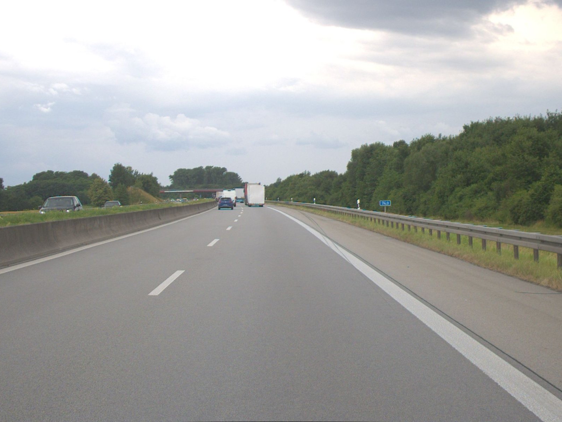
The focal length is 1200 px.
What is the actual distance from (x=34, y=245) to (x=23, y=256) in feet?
6.39

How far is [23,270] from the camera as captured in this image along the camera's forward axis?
24533 mm

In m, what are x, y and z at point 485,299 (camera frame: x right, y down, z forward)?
(3.01, 1.29, 17.75)

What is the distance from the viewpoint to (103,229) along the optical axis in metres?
40.5

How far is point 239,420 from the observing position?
8.23m

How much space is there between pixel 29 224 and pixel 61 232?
141cm

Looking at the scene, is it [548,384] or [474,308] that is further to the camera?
[474,308]

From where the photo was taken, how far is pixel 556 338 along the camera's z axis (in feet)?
42.5

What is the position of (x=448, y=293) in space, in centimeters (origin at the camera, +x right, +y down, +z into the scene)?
(258, 127, 1861)

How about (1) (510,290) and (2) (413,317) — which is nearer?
(2) (413,317)

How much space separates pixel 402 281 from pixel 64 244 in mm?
13554

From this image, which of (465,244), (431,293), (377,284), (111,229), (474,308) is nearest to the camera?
(474,308)

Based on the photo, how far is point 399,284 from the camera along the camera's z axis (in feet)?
67.8

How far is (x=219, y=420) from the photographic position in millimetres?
8260

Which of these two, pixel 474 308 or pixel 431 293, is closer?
pixel 474 308

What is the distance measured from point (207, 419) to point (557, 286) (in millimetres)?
12674

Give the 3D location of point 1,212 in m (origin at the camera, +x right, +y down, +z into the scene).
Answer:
(-7.34, 0.04, 31.61)

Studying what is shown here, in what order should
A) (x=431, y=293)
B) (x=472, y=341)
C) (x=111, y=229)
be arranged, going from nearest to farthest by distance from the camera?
(x=472, y=341)
(x=431, y=293)
(x=111, y=229)

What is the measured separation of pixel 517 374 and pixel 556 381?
414mm

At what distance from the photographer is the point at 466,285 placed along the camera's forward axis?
804 inches

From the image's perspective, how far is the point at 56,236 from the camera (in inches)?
1261

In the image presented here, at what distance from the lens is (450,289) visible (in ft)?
64.2

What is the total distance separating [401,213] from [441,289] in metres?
33.2
